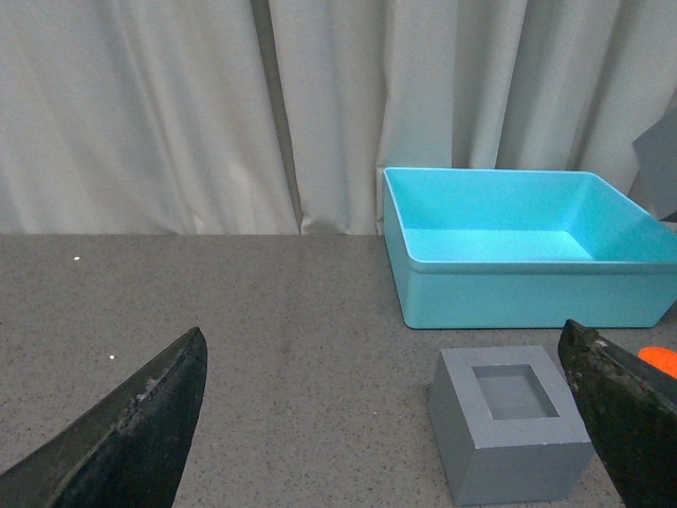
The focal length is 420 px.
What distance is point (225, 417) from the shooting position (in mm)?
380

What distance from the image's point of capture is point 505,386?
33.7cm

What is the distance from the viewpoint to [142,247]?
61.6 centimetres

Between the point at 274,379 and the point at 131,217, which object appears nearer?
the point at 274,379

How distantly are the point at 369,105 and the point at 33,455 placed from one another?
1.859 feet

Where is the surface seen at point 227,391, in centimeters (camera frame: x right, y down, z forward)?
(-10.5, 12.6, 40.5)

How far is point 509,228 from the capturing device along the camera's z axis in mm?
668

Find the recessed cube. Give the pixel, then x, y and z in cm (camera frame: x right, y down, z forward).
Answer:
(508, 424), at (11.9, 11.5, 29.3)

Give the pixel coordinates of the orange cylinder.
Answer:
[661, 361]

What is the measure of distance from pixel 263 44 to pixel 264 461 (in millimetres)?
466

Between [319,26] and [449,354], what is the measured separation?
1.284 ft

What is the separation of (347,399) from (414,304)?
12.4cm

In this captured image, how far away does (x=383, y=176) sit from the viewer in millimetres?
602

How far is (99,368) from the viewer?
0.425m

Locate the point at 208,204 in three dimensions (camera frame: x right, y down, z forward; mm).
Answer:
(-193, -83, 631)

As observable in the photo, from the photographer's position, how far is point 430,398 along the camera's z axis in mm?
383

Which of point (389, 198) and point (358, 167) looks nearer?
point (389, 198)

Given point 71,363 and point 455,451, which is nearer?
point 455,451

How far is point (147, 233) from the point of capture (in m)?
0.645
